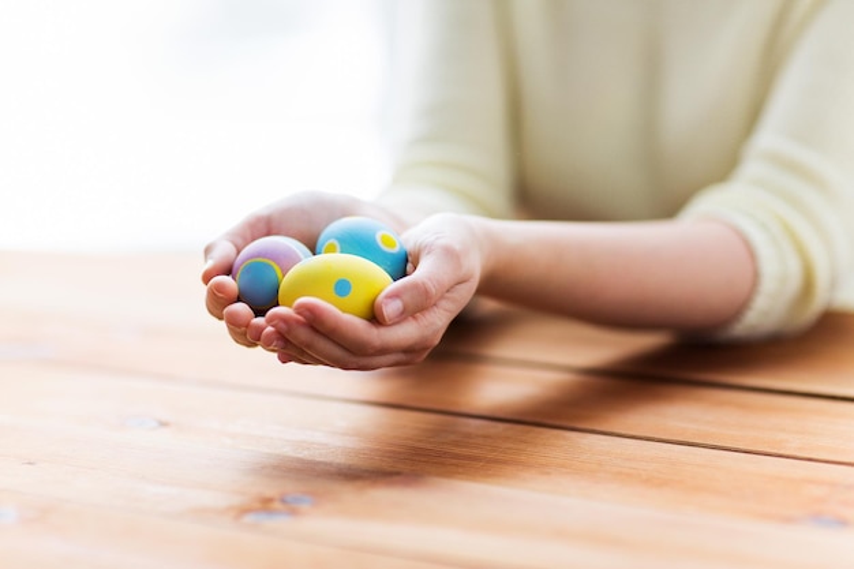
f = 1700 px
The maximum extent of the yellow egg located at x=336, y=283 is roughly 5 cm.
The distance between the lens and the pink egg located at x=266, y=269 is 88 cm.
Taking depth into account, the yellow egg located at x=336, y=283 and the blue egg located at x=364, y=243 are 5 cm apart.
